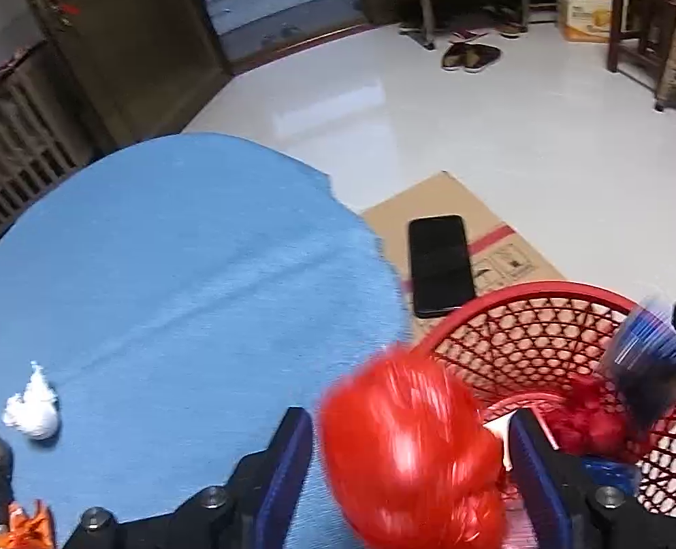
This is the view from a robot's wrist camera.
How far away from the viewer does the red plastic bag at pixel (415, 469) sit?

8.1 cm

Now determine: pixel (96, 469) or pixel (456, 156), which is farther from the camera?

pixel (456, 156)

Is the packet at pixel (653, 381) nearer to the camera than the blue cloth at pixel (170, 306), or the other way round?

the packet

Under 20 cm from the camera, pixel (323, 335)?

no

